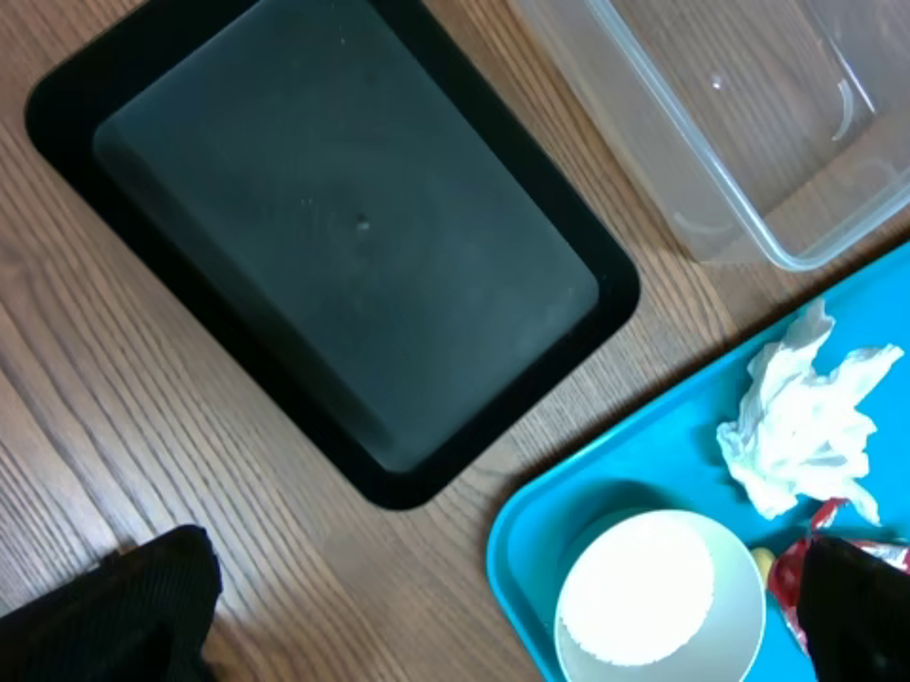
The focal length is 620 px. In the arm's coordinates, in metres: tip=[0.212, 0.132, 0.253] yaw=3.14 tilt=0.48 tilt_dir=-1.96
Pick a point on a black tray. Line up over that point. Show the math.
Black tray: at (311, 169)
Going straight down, the gripper lands at: (421, 393)
Error right in the image ≈ -0.062 m
Error up in the image ≈ 0.124 m
Image right, in the arm's axes = (cos(yaw), sin(yaw)) = (cos(3.14), sin(3.14)) = (-1.000, 0.002)
Image up, in the arm's axes = (-sin(yaw), cos(yaw)) = (-0.002, -1.000)
Move = error right × image right + error up × image up = -0.062 × (-1.000, 0.002) + 0.124 × (-0.002, -1.000) = (0.062, -0.124) m
Target = tip + move = (0.212, 0.132) + (0.062, -0.124) = (0.274, 0.008) m
Distance to move = √(0.062² + (-0.124)²) = 0.139 m
Lined up to begin with (within 0.02 m)? 0.139 ≥ 0.02, so no
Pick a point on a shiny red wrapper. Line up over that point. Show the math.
Shiny red wrapper: at (787, 561)
Going straight down, the gripper lands at: (421, 393)
Error right in the image ≈ 0.226 m
Error up in the image ≈ -0.107 m
Image right, in the arm's axes = (cos(yaw), sin(yaw)) = (cos(3.14), sin(3.14)) = (-1.000, 0.002)
Image up, in the arm's axes = (-sin(yaw), cos(yaw)) = (-0.002, -1.000)
Move = error right × image right + error up × image up = 0.226 × (-1.000, 0.002) + (-0.107) × (-0.002, -1.000) = (-0.226, 0.107) m
Target = tip + move = (0.212, 0.132) + (-0.226, 0.107) = (-0.014, 0.239) m
Distance to move = √((-0.226)² + 0.107²) = 0.250 m
Lined up to begin with (within 0.02 m)? 0.250 ≥ 0.02, so no
